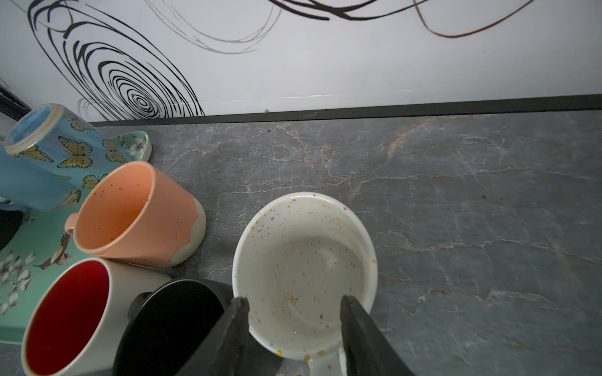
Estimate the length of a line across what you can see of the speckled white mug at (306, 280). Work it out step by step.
Actual size ≈ 8.9 cm
Endpoints: (235, 252), (371, 306)
Apparent size = sqrt((371 - 235)^2 + (306 - 252)^2) = 146 px
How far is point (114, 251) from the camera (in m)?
0.183
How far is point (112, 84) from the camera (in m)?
0.428
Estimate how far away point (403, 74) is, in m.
0.267
